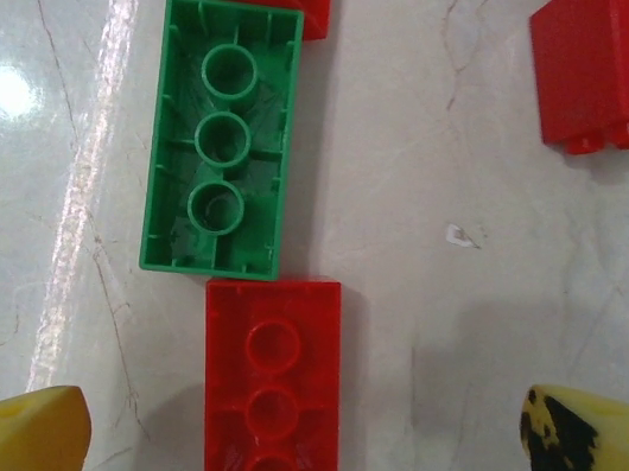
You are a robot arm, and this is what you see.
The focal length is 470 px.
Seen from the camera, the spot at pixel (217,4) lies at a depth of 10.6 centimetres.
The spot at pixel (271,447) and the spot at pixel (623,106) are 11.6 centimetres apart.
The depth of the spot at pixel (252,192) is 12.4 centimetres.
